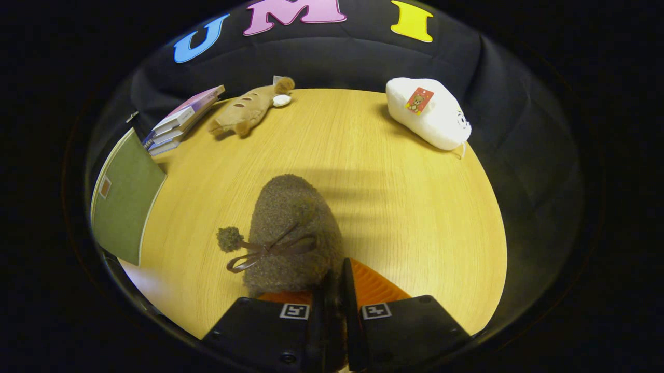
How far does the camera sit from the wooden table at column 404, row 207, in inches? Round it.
Its depth is about 8 inches.
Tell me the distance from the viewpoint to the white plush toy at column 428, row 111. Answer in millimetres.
About 213 millimetres from the camera.
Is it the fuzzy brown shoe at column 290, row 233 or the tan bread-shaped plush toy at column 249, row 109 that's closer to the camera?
Closer: the fuzzy brown shoe
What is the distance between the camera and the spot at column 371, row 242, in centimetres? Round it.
Roughly 18 centimetres from the viewpoint.
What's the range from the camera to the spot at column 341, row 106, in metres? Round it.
Roughly 0.38 metres.
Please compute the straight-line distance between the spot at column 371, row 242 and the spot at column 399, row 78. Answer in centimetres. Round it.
Close to 34 centimetres.
